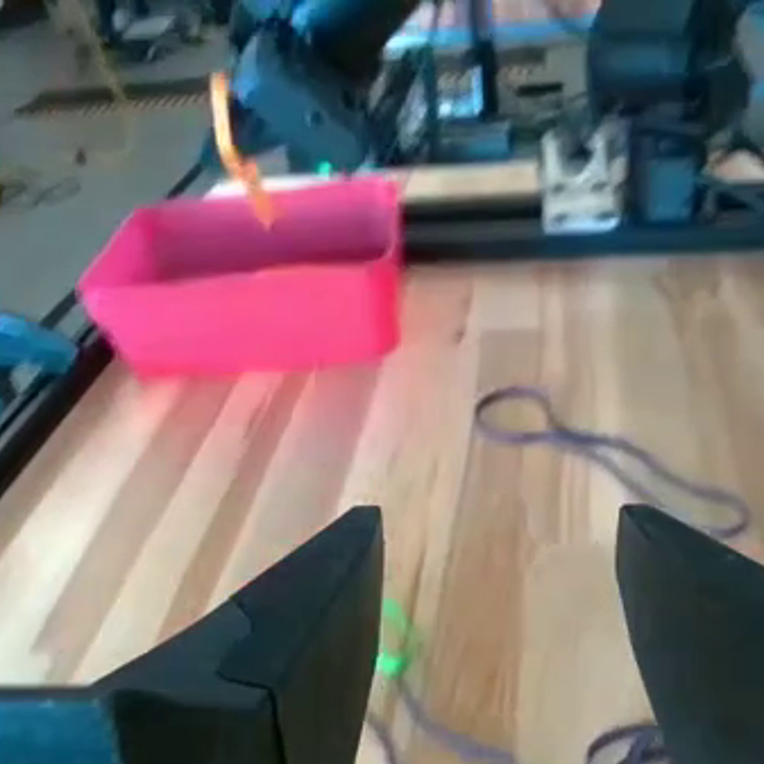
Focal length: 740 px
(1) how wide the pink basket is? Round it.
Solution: Something like 0.18 m.
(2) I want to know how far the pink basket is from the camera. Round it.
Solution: Somewhere near 0.41 m.
